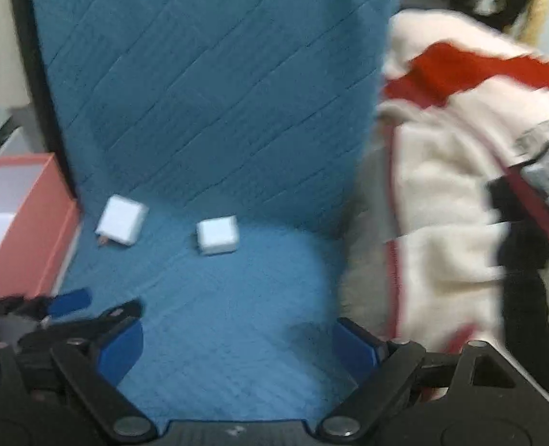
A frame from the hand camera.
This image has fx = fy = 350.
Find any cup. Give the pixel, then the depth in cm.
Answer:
not in this picture
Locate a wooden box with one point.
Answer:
not found
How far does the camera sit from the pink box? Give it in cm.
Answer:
33.2
